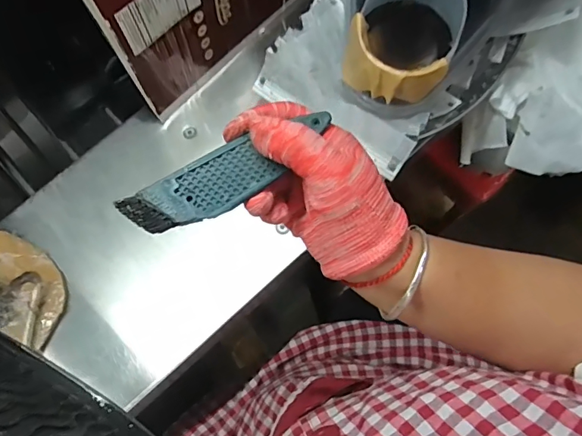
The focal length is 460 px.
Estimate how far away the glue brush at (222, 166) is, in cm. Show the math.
Edges: (132, 222), (330, 117)
Actual size across the line of sight ≈ 13.3 cm
Size in the image = √((330 − 132)² + (222 − 117)²) = 224 px
Depth = focal length × actual size / size in the image = 460 × 13.3 / 224 = 27.3 cm
